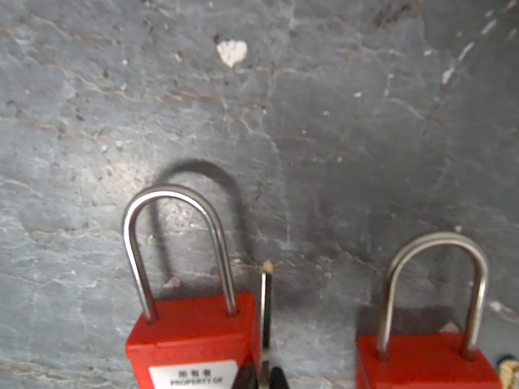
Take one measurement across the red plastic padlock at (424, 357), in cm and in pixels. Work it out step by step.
Actual span: about 3.9 cm
Edges: (357, 357), (484, 357)
Apparent span = 484 - 357 = 127 px
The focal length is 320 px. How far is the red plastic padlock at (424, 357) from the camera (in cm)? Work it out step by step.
Distance from the camera = focal length * actual span / apparent span = 320 * 3.9 / 127 = 9.8 cm
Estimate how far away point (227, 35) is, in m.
0.084
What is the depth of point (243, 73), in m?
0.087
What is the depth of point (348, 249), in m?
0.103
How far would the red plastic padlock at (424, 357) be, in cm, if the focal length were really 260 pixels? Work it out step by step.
Distance from the camera = focal length * actual span / apparent span = 260 * 3.9 / 127 = 8.0 cm
